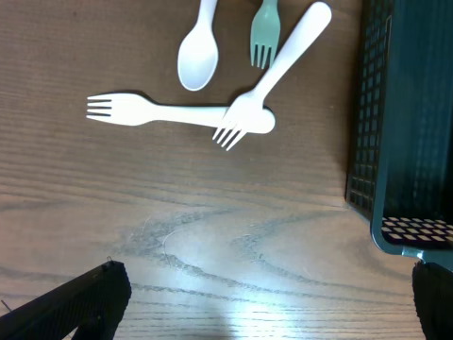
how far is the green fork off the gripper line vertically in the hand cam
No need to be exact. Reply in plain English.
Moving 61 mm up aligns it.
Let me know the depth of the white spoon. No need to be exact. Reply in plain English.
259 mm or so.
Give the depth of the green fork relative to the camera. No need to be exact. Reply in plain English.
I'd say 269 mm.
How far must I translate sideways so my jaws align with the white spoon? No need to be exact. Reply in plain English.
Estimate: 59 mm to the left.
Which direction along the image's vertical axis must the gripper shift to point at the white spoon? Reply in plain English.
Up, in its own frame.
